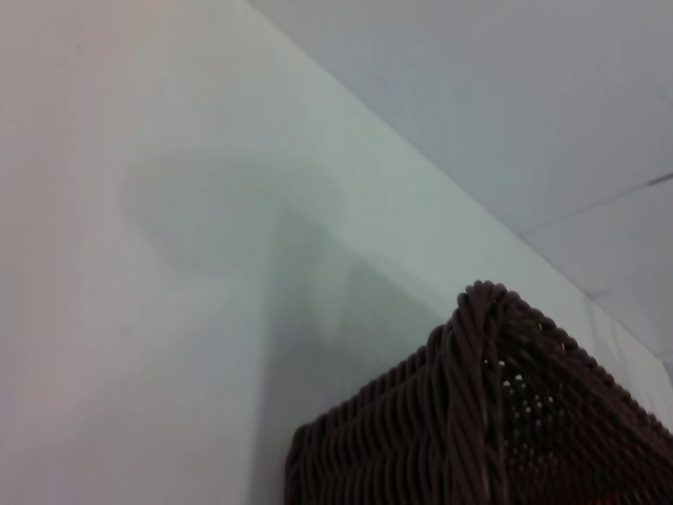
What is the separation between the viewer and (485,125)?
0.450 metres

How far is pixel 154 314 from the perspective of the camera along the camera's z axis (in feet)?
0.758

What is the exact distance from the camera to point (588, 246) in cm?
58.5

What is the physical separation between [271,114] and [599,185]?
287 millimetres

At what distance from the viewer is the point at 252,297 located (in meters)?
0.274

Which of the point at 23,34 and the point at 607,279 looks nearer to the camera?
the point at 23,34

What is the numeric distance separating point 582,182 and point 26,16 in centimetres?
40.3

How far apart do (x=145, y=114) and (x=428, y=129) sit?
0.793 ft

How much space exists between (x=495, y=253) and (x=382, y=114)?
0.503 feet

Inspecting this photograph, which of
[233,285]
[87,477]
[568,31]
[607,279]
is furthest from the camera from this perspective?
[607,279]

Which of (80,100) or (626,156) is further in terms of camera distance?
(626,156)

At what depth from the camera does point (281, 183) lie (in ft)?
1.062

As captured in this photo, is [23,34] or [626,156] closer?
[23,34]

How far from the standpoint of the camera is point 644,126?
43.1cm

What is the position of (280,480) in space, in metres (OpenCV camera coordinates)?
(-0.019, 0.086, 0.247)

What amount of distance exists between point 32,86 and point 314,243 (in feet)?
0.482

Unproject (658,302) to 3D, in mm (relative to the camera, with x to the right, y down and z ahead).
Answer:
(343, 49, 674)

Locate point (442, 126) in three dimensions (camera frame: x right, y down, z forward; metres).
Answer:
(0.080, -0.091, 0.455)

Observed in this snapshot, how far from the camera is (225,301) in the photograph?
261 millimetres

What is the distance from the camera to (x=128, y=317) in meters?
0.223

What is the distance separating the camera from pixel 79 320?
0.208 m

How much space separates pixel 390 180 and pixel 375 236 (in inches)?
2.34

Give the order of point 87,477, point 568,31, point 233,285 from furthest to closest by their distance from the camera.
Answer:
point 568,31
point 233,285
point 87,477
